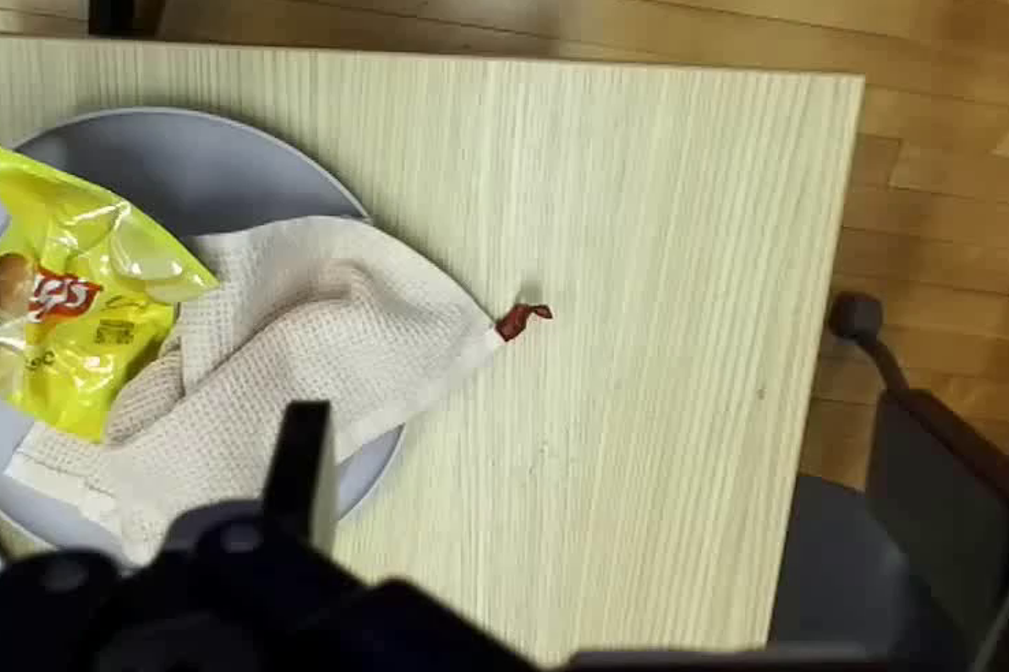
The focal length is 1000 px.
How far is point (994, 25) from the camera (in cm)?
132.8
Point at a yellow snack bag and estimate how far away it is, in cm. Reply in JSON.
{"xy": [56, 323], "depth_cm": 48.2}
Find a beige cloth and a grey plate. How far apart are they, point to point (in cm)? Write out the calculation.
Beige cloth: at (335, 323), depth ≈ 50.0 cm
Grey plate: at (215, 175), depth ≈ 50.7 cm
Gap across the image ≈ 9.7 cm
Depth gap = 50.7 - 50.0 = 0.7 cm
Distance = sqrt(gap across the image^2 + depth gap^2) = sqrt(9.7^2 + 0.7^2) = 9.7 cm
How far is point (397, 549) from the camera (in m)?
0.581
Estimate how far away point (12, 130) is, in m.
0.500
